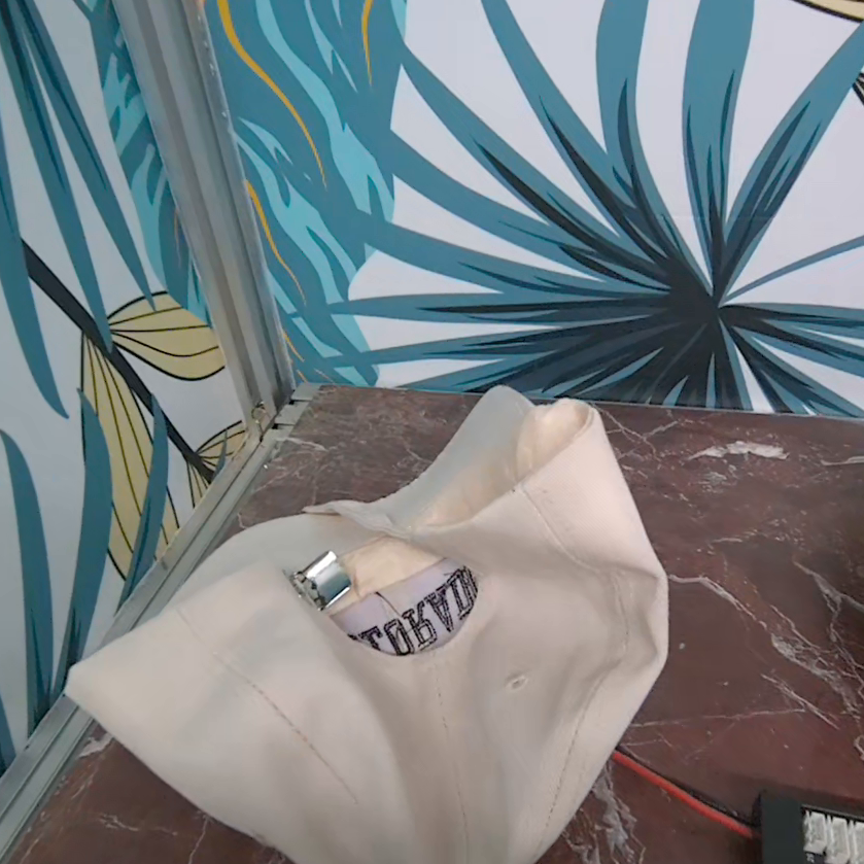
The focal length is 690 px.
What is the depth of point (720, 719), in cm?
28.5
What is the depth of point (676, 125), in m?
0.380
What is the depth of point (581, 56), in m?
0.368
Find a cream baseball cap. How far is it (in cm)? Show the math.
Location: (409, 768)
Endpoints: (235, 828), (631, 501)
Apparent size = √((631 − 235)² + (828 − 501)²) = 514 px
True size ≈ 16.2 cm
Depth = focal length × true size / apparent size = 690 × 16.2 / 514 = 21.7 cm
